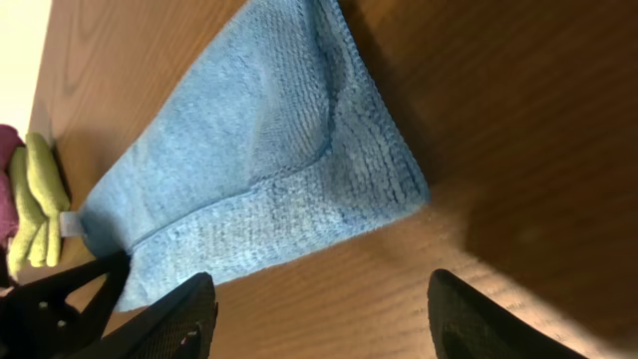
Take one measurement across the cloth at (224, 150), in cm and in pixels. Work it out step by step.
Real size ≈ 10.4 cm
Endpoints: (186, 72), (280, 262)
Apparent size = √((280 - 186)² + (262 - 72)²) = 212 px
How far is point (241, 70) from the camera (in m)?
0.14
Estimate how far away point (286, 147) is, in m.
0.13
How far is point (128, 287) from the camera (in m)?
0.27
